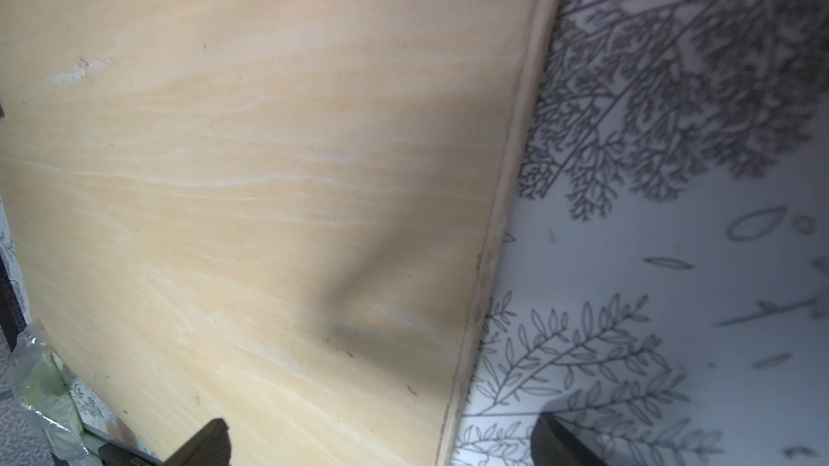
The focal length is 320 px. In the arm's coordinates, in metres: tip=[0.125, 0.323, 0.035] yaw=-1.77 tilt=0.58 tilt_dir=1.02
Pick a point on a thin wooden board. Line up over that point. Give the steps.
Thin wooden board: at (257, 139)
Spot straight below the gripper: (413, 388)
Gap right in the image: about -0.064 m
Gap up in the image: about 0.081 m
Image right, in the arm's axes = (cos(yaw), sin(yaw)) = (cos(-1.77), sin(-1.77)) = (-0.198, -0.980)
Image up, in the arm's axes = (-sin(yaw), cos(yaw)) = (0.980, -0.198)
Move = gap right * image right + gap up * image up = -0.064 * (-0.198, -0.980) + 0.081 * (0.980, -0.198) = (0.092, 0.047) m
Goal = tip + move = (0.125, 0.323) + (0.092, 0.047) = (0.217, 0.370) m
Distance to move = sqrt(0.092^2 + 0.047^2) = 0.103 m
Lined up before the move (within 0.02 m)? 0.103 >= 0.02, so no
